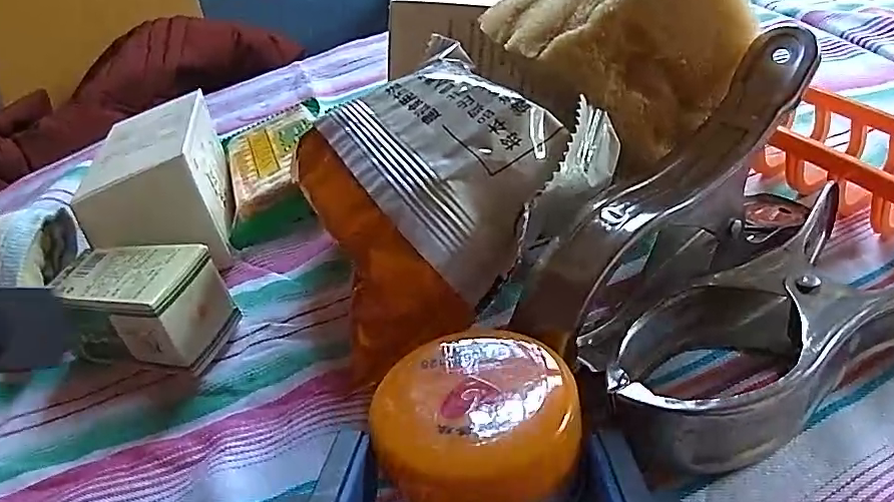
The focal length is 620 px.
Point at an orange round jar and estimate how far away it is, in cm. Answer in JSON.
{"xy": [476, 416], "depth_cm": 10.6}
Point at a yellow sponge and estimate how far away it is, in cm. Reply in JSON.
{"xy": [629, 31], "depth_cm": 14.3}
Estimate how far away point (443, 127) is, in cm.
14.9
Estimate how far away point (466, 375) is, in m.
0.114
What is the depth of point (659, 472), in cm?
11.9
